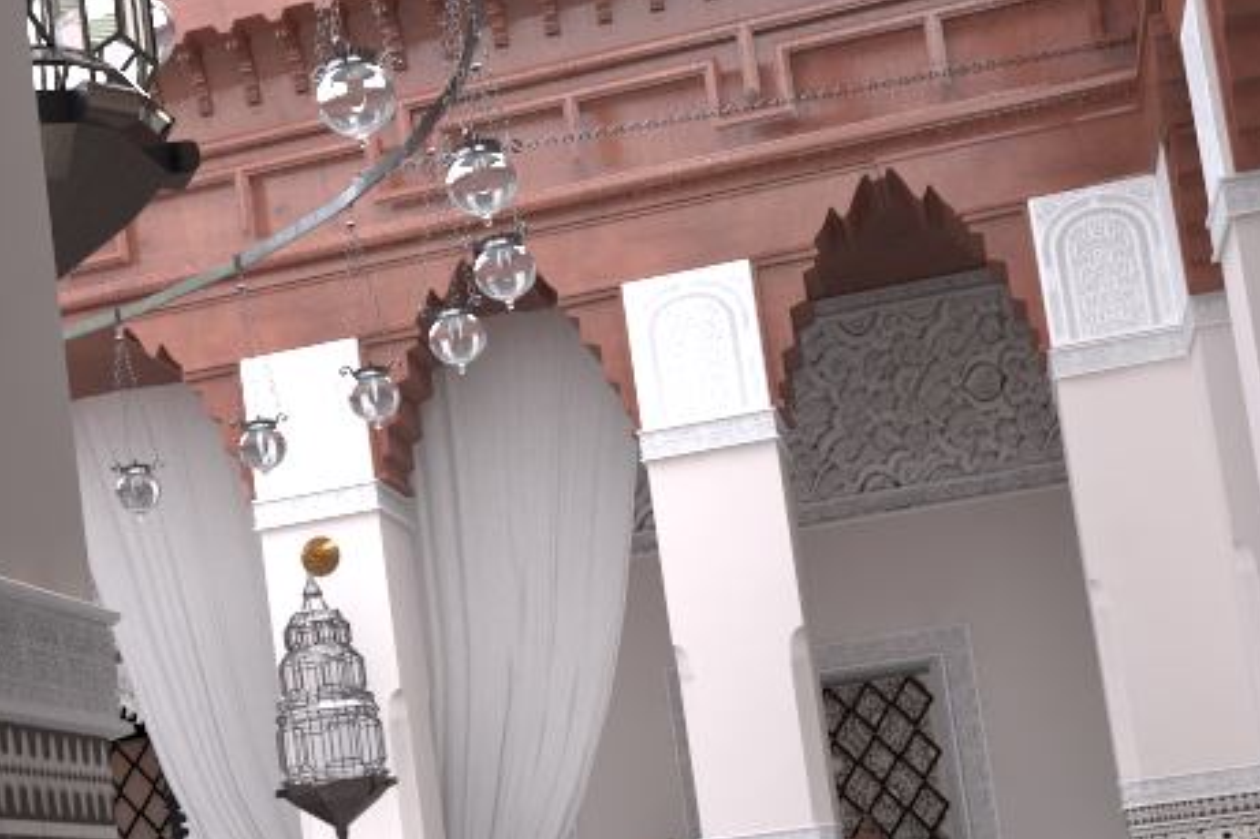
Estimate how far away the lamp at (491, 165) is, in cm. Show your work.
Endpoints: (475, 51), (523, 297)
Physical span ≈ 31.8 cm
Apparent span = √((523 - 475)² + (297 - 51)²) = 251 px
Focal length ≈ 2420 px
Distance = focal length × physical span / apparent span = 2420 × 31.8 / 251 = 306.6 cm
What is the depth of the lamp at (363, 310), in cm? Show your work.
Endpoints: (343, 214), (381, 427)
Physical span ≈ 32.7 cm
Apparent span = √((381 - 343)² + (427 - 214)²) = 216 px
Distance = focal length × physical span / apparent span = 2420 × 32.7 / 216 = 366.4 cm
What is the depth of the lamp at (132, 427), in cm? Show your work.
Endpoints: (125, 328), (139, 517)
Physical span ≈ 32.5 cm
Apparent span = √((139 - 125)² + (517 - 328)²) = 190 px
Distance = focal length × physical span / apparent span = 2420 × 32.5 / 190 = 413.9 cm
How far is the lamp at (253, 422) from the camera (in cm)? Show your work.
Endpoints: (232, 257), (267, 476)
Physical span ≈ 35.9 cm
Apparent span = √((267 - 232)² + (476 - 257)²) = 222 px
Distance = focal length × physical span / apparent span = 2420 × 35.9 / 222 = 391.3 cm
